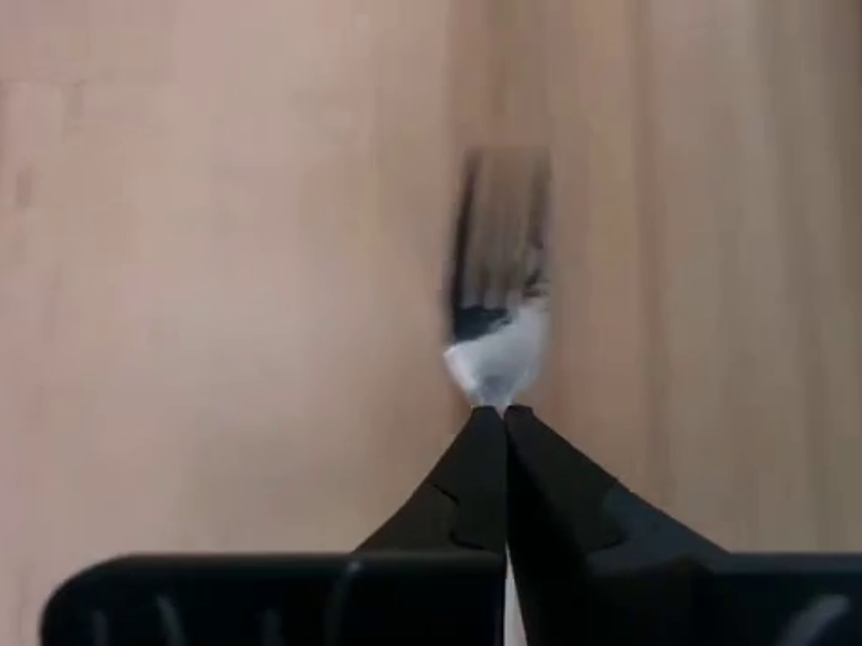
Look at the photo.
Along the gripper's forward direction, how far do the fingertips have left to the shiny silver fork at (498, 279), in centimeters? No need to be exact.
4 cm
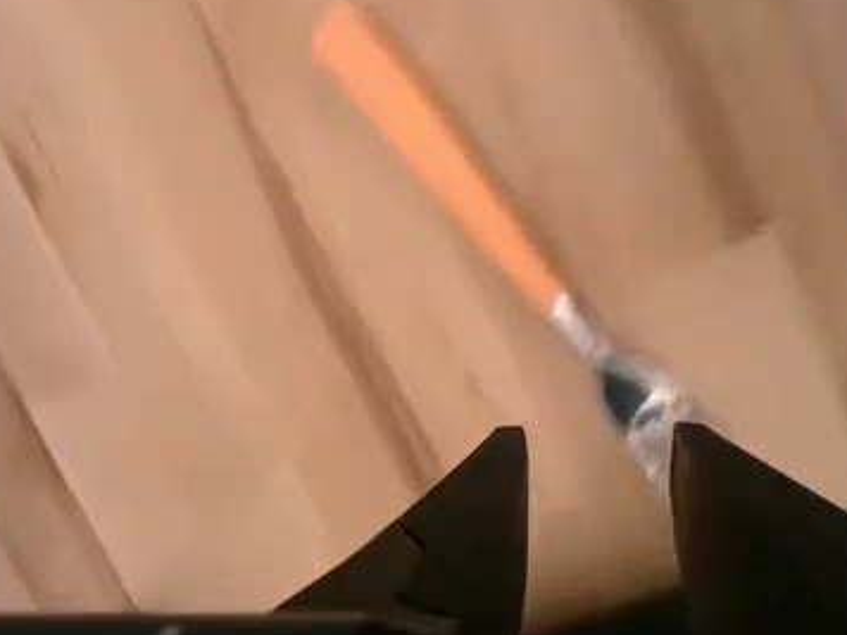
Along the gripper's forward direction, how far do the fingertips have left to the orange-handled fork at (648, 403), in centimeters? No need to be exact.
13 cm
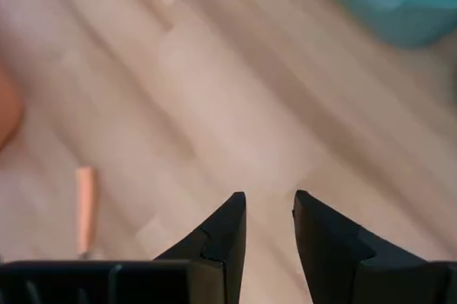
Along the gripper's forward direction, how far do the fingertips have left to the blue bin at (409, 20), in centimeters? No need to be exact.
14 cm
